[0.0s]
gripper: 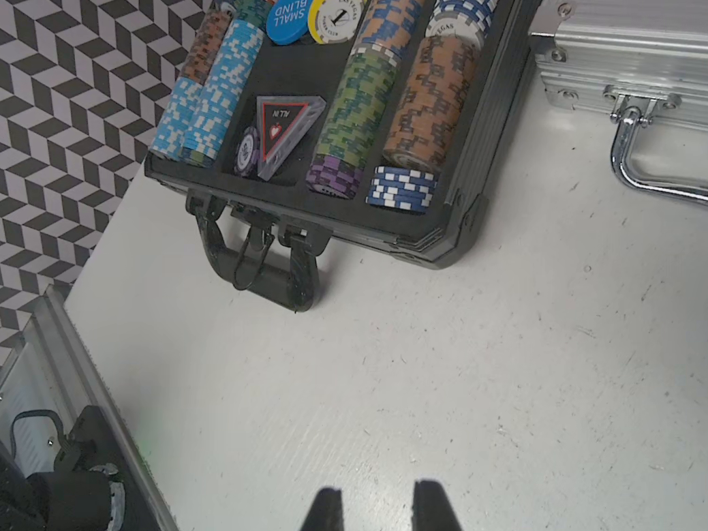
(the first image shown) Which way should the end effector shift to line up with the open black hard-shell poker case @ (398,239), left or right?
right
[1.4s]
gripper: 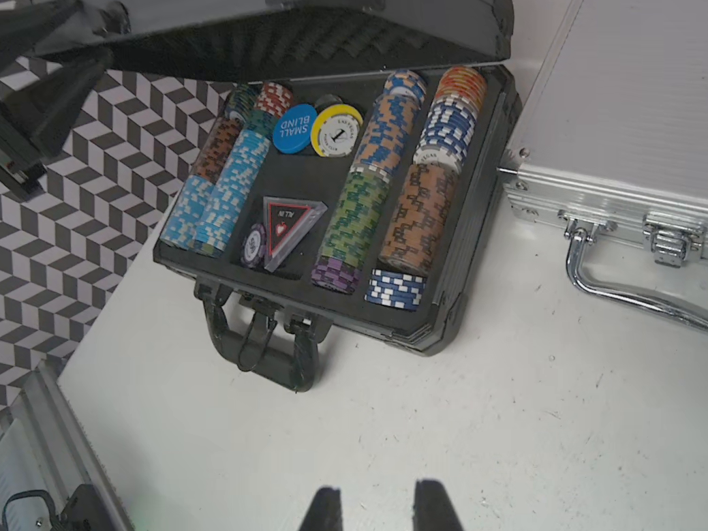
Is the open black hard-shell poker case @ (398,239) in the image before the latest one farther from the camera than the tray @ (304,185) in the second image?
no
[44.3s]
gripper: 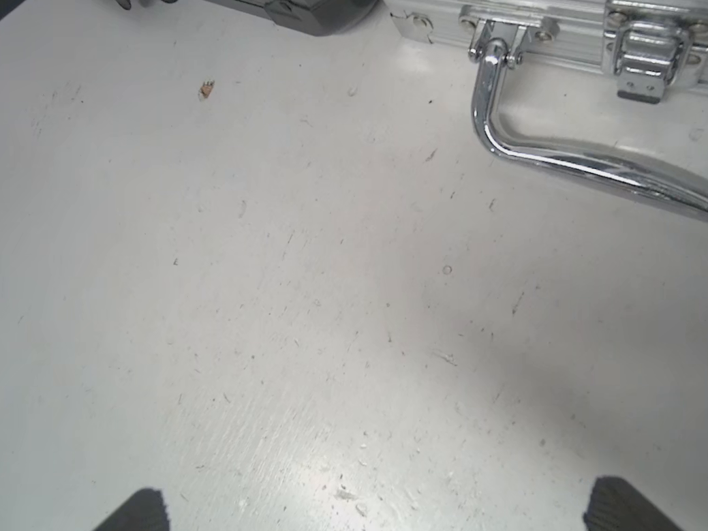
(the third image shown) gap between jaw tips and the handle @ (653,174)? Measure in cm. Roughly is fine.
14 centimeters
